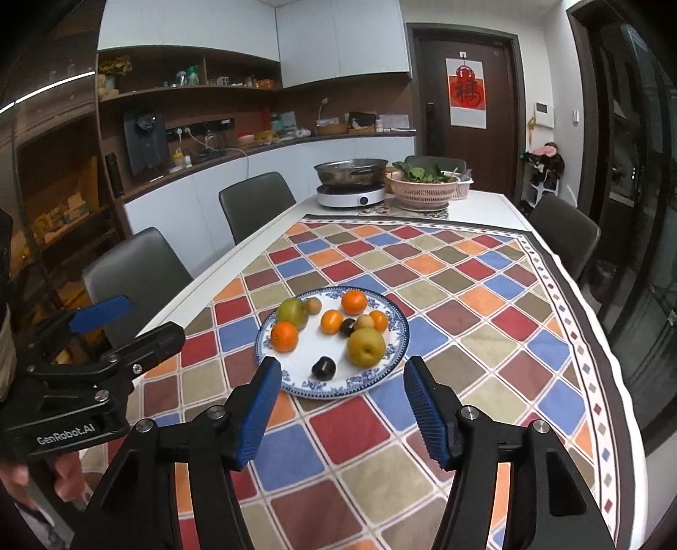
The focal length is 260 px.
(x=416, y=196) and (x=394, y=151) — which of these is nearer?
(x=416, y=196)

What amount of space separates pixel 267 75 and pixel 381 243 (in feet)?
6.90

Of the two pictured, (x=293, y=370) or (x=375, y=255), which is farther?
(x=375, y=255)

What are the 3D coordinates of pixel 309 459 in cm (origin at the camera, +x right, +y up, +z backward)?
(-3.4, -17.2, -22.6)

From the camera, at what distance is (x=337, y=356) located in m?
0.34

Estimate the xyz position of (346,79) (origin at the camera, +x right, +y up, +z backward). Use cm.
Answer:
(3.2, 163.8, -152.6)

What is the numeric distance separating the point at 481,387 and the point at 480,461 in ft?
0.86

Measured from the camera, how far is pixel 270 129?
6.614ft

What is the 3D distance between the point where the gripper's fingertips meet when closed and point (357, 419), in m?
0.17

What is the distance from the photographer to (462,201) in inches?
34.36

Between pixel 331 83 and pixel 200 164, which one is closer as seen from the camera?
pixel 200 164

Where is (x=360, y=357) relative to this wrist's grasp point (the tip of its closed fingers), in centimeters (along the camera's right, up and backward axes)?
(2.0, -4.1, -17.0)

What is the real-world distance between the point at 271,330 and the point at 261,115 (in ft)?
7.54

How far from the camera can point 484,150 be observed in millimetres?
1818

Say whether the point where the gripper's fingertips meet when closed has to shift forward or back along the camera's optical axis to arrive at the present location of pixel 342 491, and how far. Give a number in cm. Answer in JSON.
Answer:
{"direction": "forward", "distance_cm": 6.5}

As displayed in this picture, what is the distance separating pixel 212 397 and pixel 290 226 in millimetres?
591

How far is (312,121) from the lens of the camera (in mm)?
1954

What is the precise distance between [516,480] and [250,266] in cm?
61.0

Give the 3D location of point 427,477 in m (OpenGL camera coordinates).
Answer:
(0.082, -0.179, -0.196)

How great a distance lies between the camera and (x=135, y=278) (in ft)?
2.22

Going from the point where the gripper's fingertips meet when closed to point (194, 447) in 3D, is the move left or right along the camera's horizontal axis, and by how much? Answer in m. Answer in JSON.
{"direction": "left", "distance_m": 0.045}

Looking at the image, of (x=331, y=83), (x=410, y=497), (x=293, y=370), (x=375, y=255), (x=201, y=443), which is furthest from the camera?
(x=331, y=83)

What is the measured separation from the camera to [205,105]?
1261 millimetres

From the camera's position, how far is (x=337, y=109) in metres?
1.84

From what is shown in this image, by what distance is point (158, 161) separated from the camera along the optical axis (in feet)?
3.38

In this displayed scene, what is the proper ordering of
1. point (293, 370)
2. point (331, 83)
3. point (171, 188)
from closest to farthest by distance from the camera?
point (293, 370) < point (171, 188) < point (331, 83)

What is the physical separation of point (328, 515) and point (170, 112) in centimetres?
186.9
